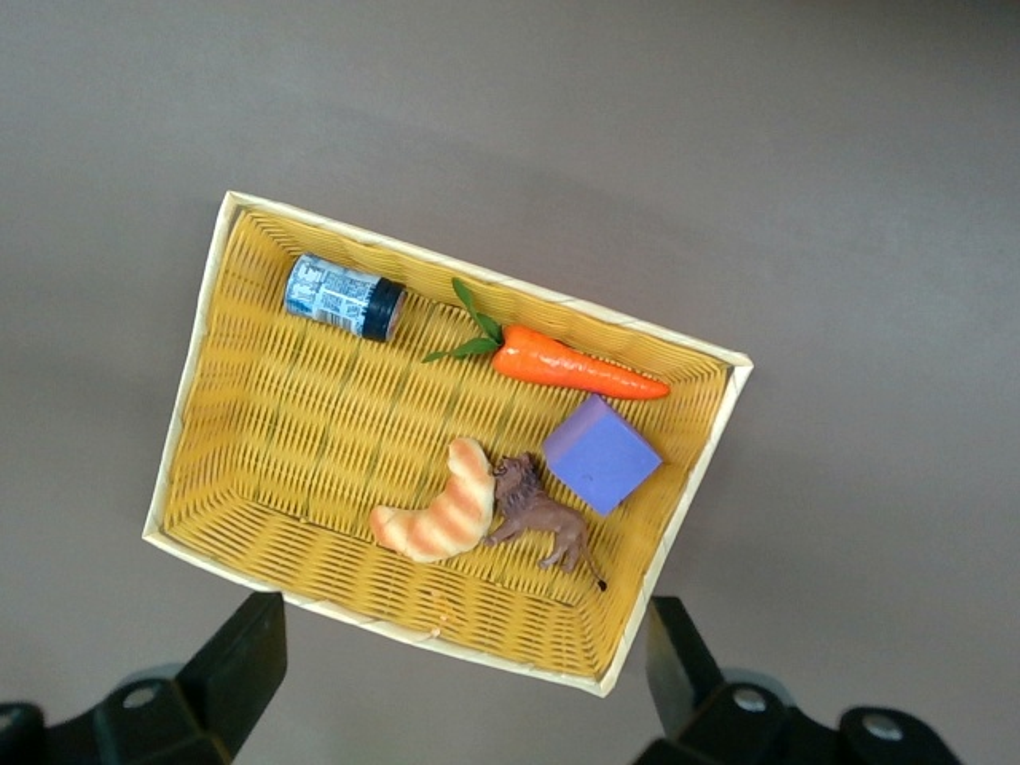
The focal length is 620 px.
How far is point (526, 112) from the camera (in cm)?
47.1
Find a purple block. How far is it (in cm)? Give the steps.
Position in the image: (596, 453)
Edge pixels: (564, 421), (633, 490)
Size in the image = √((633 − 564)² + (490 − 421)²) = 98 px
Actual size ≈ 7.5 cm
Distance = focal length × actual size / size in the image = 620 × 7.5 / 98 = 47.4 cm
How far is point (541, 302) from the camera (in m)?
0.434
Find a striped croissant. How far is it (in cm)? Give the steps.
Position in the image: (443, 529)
Edge pixels: (396, 551), (490, 471)
Size in the image = √((490 − 396)² + (551 − 471)²) = 123 px
Actual size ≈ 10.2 cm
Distance = focal length × actual size / size in the image = 620 × 10.2 / 123 = 51.4 cm
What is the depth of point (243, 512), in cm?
52.3
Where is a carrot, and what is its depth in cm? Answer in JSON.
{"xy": [529, 357], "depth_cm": 46.6}
